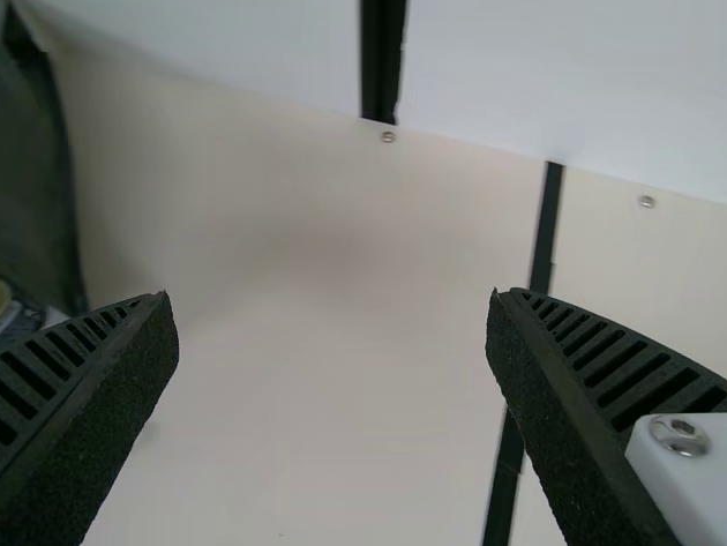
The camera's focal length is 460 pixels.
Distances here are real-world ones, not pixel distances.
- Euclidean distance the spot at pixel (597, 268) to the spot at pixel (218, 461): 14 in
- farther target (the spot at pixel (470, 85), the spot at pixel (218, 461)): the spot at pixel (470, 85)
- lens-to-spot at pixel (262, 460) distance: 13 in
